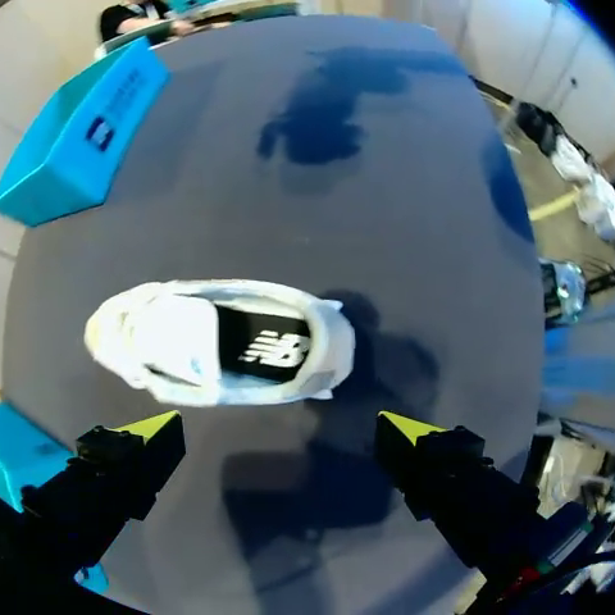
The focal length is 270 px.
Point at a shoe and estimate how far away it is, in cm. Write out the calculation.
Position in the image: (199, 342)
Edge pixels: (219, 281), (219, 404)
Span in the image = 404 - 281 = 123 px
True span ~ 8.6 cm
Depth = focal length * true span / span in the image = 270 * 8.6 / 123 = 18.9 cm
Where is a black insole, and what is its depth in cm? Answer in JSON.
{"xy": [262, 345], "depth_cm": 22.9}
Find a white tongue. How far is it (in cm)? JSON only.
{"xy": [176, 327], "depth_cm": 18.3}
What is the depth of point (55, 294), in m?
0.344
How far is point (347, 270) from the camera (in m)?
0.269
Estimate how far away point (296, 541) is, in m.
0.232
